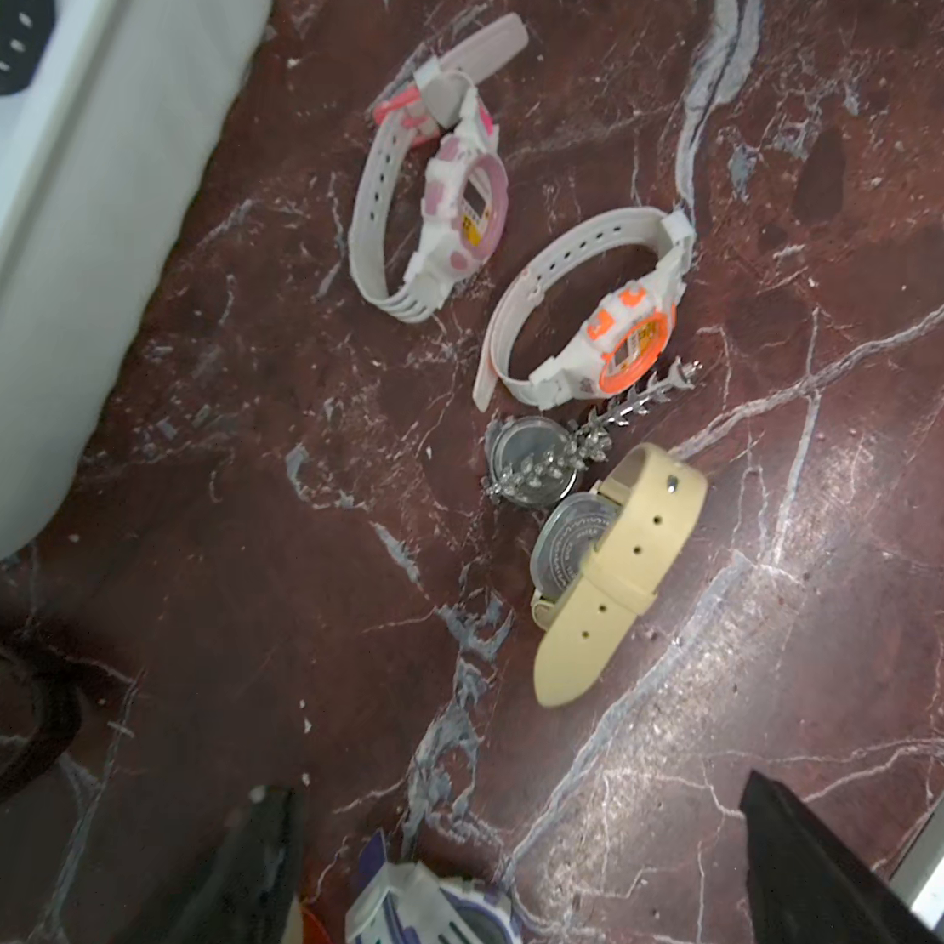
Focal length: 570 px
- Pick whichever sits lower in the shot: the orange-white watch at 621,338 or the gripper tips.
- The gripper tips.
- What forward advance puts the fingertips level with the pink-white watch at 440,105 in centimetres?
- 13.7 cm.
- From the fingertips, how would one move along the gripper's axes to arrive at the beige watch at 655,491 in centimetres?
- Right: 2.8 cm, up: 3.3 cm and forward: 4.3 cm.
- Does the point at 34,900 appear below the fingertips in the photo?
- Yes.
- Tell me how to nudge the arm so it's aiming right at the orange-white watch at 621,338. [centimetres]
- Right: 2.6 cm and up: 5.2 cm.
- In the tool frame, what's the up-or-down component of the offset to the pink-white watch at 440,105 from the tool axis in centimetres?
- Up: 10.5 cm.
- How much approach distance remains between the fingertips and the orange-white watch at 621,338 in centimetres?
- 8.7 cm.
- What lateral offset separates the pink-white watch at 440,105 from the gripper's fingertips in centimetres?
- Left: 2.4 cm.
